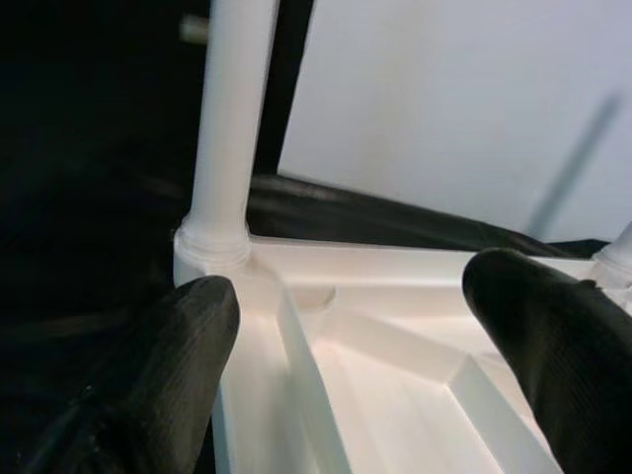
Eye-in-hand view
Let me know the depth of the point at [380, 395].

That's 234 mm.

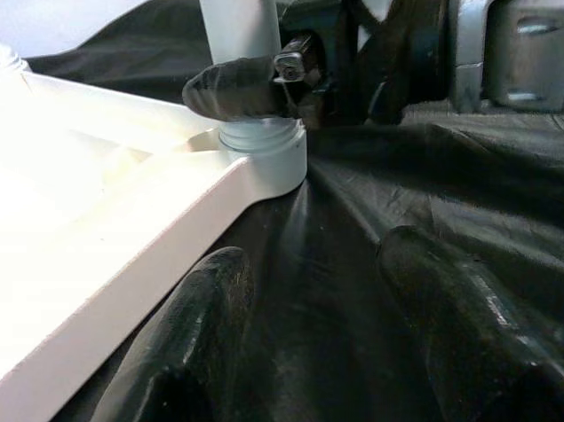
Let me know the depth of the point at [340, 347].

That's 149 mm.

